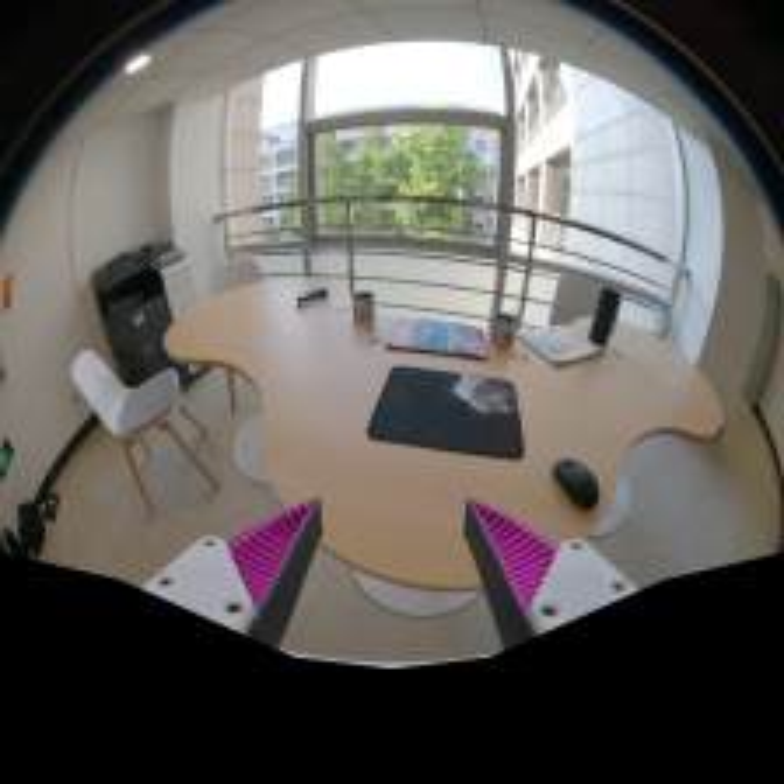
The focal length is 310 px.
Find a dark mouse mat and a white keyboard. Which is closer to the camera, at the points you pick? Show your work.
Dark mouse mat: at (446, 411), depth ≈ 61.6 cm
White keyboard: at (558, 344), depth ≈ 85.1 cm
Compare the depths: 61.6 < 85.1
Answer: dark mouse mat
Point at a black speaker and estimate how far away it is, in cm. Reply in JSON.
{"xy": [603, 316], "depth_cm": 84.9}
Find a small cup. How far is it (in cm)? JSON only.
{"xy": [362, 309], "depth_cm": 93.7}
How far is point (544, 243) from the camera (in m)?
1.76
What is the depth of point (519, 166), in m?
1.56
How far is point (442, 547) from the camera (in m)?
0.38
